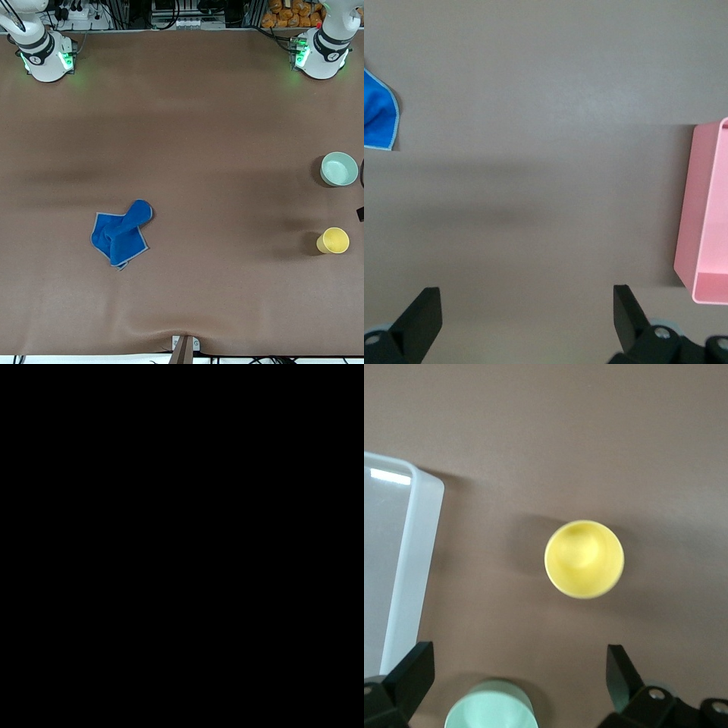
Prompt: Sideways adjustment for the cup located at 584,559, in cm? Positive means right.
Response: +6.6

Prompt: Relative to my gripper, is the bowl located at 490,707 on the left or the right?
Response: left

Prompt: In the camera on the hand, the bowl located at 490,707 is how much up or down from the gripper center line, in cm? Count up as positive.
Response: -17.4

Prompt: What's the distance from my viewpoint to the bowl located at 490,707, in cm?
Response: 40.0

